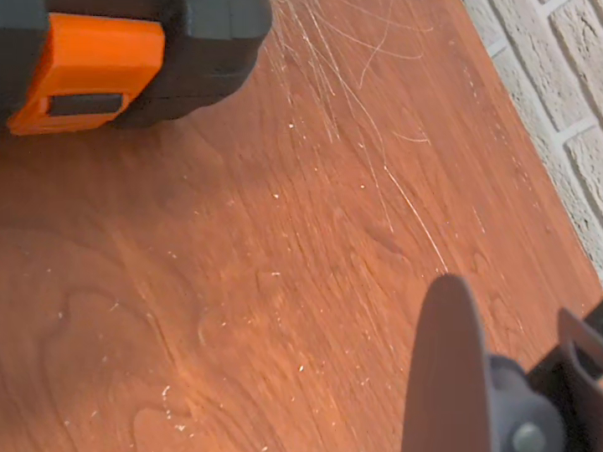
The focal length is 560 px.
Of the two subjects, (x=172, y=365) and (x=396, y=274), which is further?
(x=396, y=274)

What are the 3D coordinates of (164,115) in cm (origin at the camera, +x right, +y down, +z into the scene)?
(-5.1, -4.1, 23.3)

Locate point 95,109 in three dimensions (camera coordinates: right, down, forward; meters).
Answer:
(-0.066, -0.036, 0.201)

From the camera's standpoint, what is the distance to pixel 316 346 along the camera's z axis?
0.879 feet

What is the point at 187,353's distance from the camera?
231 mm

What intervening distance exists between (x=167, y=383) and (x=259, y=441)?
0.043 metres

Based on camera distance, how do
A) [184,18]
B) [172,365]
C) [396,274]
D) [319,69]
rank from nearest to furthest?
[184,18], [172,365], [396,274], [319,69]

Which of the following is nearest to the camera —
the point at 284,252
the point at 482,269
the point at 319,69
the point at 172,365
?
the point at 172,365

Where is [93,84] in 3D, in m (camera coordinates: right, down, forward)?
(-0.063, -0.042, 0.189)

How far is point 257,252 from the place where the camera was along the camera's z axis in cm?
26.8

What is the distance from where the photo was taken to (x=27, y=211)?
218 mm

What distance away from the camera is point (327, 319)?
0.277 metres

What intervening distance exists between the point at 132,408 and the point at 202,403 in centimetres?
2.6

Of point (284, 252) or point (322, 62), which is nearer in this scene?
point (284, 252)

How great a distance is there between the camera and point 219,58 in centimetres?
21.4

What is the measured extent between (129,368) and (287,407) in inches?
2.65

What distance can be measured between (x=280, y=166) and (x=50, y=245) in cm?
11.7

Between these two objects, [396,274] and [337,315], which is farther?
[396,274]

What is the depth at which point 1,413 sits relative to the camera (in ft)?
0.626

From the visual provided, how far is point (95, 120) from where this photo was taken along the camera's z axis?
0.679ft

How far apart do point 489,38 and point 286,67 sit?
1.164ft

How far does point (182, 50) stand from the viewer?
0.654 feet

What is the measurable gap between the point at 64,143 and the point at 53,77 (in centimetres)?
6.3
